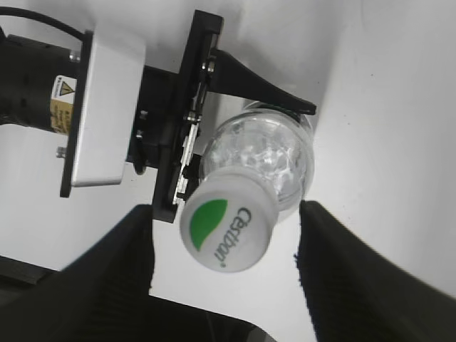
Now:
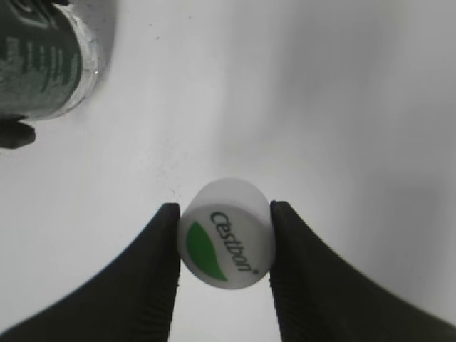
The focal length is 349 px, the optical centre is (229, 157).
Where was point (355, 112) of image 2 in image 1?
out of view
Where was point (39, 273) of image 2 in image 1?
[243, 278]
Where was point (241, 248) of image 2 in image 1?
moved
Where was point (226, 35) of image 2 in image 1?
[392, 140]
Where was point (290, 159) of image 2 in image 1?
[432, 218]
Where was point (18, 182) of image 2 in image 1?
hidden
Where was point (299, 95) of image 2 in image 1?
[442, 179]
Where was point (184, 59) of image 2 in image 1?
[361, 153]
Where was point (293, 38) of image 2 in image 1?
[442, 144]
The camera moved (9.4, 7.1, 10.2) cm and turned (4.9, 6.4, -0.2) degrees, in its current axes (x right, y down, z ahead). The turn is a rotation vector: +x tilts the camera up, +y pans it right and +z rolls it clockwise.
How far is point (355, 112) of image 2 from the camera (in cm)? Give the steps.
Match in image 1: out of view, so can't triangulate
Estimated depth: about 17.1 cm
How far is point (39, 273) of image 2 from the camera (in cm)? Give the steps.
Match in image 1: (243, 278)
Lens distortion: small
Without the rotation = (243, 278) rotated by (-4.9, -6.4, 0.2) degrees = (203, 313)
Parallax in x = 203 - 39 = 164 px
Pixels from centre = 203 - 229 = -26 px
Depth = (focal length * move right - pixels from centre * move ahead) / parallax = (349 * 9.4 - (-26) * 10.2) / 164 = (3280.6 - (-265.2)) / 164 = 3545.8 / 164 = 21.6 cm
